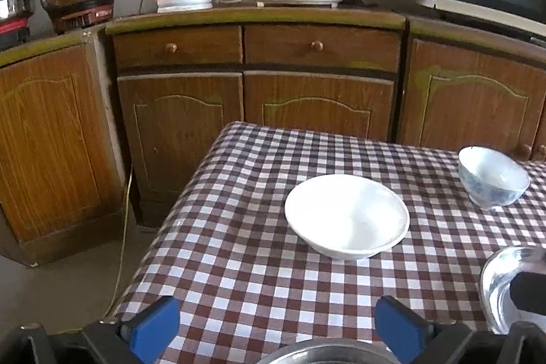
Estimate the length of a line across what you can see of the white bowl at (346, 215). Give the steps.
True size: about 14.9 cm
Edges: (284, 209), (409, 226)
Size in pixels = sqrt((409 - 284)^2 + (226 - 209)^2) = 126 px
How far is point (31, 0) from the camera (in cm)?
83.9
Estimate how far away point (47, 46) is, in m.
0.716
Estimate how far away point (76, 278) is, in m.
0.983
